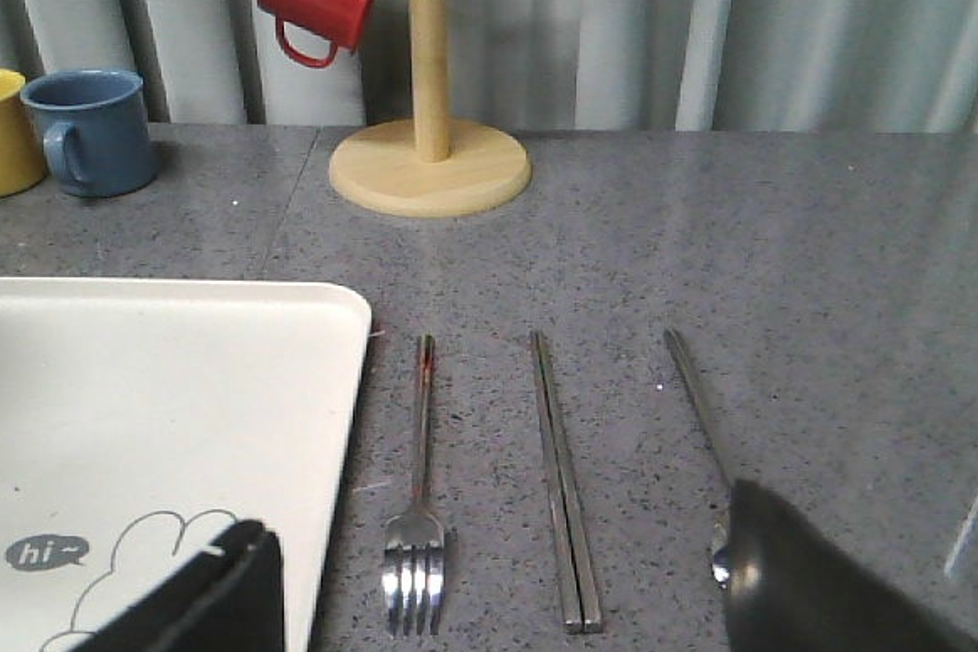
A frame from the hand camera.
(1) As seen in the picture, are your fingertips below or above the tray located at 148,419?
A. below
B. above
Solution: A.
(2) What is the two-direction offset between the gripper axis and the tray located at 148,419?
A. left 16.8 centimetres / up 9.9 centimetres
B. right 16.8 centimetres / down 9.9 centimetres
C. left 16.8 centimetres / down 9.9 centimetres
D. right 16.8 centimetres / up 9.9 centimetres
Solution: C.
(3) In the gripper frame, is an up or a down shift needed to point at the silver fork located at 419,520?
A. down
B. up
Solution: A.
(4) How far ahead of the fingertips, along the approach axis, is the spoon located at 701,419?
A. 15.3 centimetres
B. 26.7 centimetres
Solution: B.
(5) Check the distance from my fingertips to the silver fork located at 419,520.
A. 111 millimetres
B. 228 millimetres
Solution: B.
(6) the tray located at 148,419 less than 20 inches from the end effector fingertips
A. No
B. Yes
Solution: B.
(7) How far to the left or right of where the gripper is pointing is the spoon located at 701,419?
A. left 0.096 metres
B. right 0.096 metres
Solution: B.
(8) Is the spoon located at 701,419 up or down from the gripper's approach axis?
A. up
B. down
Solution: B.
